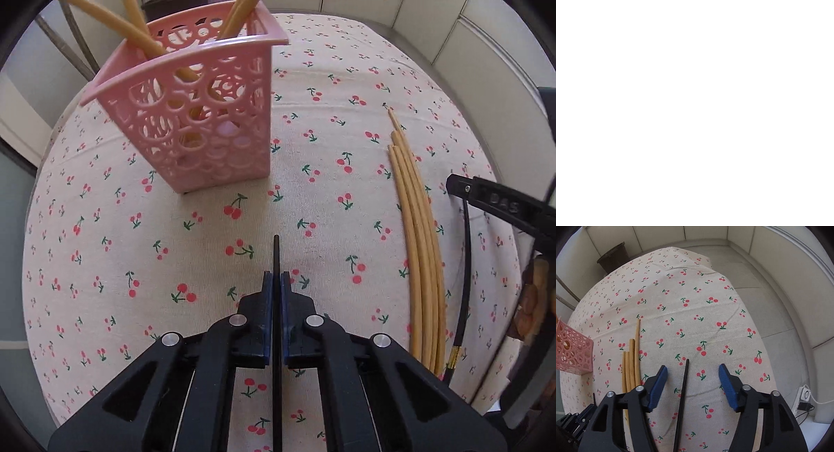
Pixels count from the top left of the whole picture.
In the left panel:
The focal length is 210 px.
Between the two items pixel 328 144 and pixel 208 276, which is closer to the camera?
pixel 208 276

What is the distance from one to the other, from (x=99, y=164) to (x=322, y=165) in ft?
0.67

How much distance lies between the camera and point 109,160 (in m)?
0.15

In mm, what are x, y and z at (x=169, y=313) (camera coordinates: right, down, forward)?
(-70, 55, 117)

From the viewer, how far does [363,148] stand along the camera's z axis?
0.506ft

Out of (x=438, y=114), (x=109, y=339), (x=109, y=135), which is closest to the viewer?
(x=109, y=339)

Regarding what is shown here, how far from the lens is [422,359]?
0.11 metres

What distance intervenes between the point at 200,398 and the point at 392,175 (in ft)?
0.58

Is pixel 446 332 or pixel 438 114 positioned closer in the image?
pixel 446 332

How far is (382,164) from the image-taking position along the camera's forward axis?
0.15 meters

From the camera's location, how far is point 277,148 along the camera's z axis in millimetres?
152

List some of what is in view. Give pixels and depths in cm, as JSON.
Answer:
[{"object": "pink perforated basket", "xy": [195, 115], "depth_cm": 7.7}, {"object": "thin black chopstick", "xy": [277, 257], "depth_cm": 12.9}]

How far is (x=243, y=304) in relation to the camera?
0.284 ft

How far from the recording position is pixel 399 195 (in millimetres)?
142

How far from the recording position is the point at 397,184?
5.66 inches

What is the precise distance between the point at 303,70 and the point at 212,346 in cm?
23.1

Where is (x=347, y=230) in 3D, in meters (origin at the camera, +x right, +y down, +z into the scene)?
(0.046, 0.003, 0.136)

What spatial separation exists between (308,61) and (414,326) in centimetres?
26.0
